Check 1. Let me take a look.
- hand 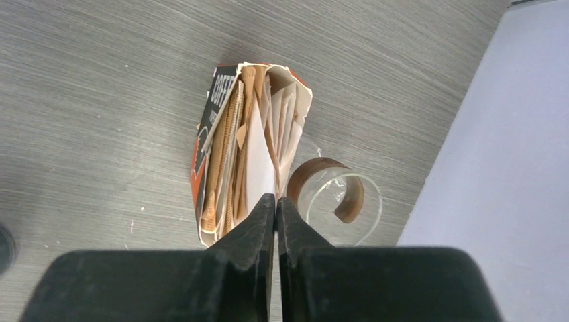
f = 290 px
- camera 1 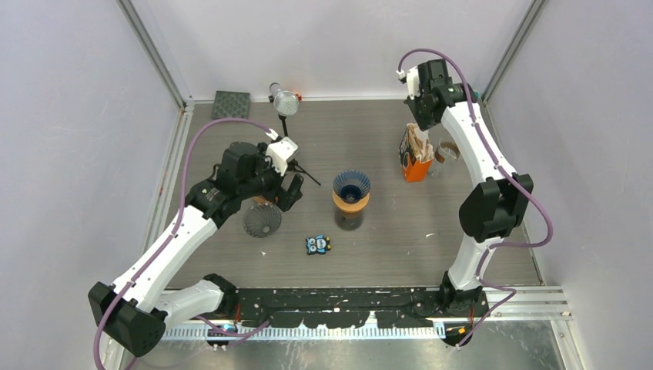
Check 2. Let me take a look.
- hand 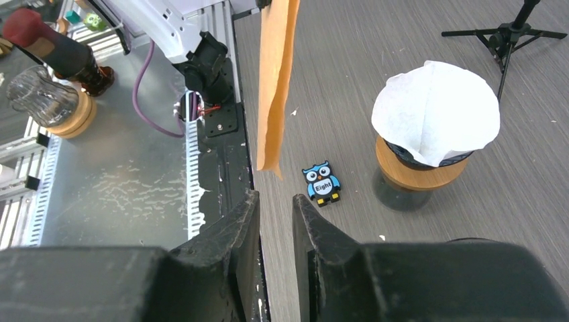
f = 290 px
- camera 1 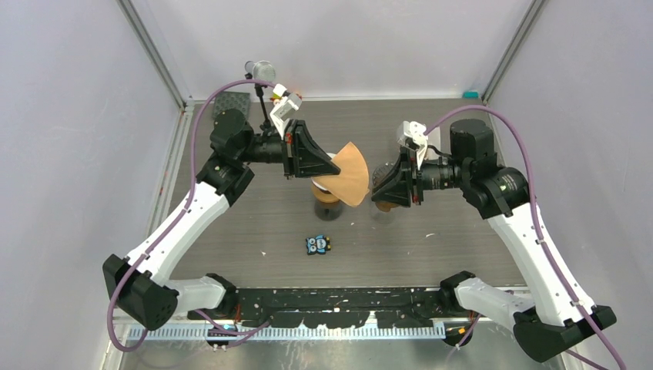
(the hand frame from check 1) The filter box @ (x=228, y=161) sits 204 mm from the camera.
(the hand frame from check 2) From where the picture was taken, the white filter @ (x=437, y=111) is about 276 mm away.
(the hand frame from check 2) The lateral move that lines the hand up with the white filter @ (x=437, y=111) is 153 mm to the right.
